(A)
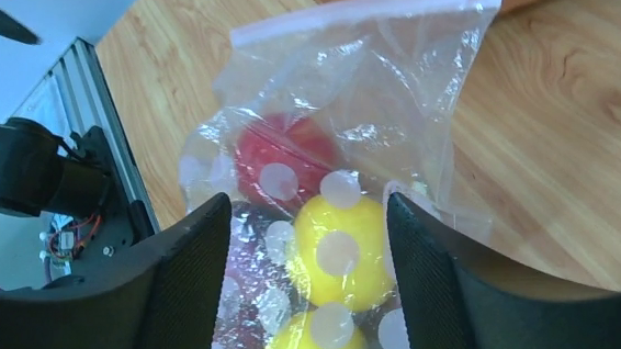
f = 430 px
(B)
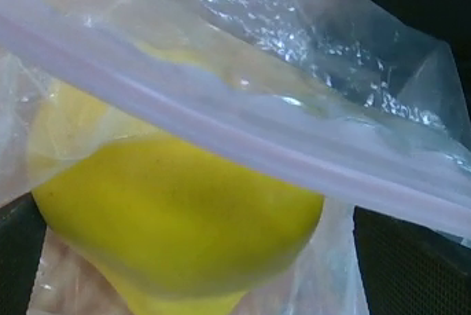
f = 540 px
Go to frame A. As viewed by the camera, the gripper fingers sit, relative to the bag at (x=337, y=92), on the left.
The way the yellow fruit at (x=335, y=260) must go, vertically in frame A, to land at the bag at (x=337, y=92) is up.
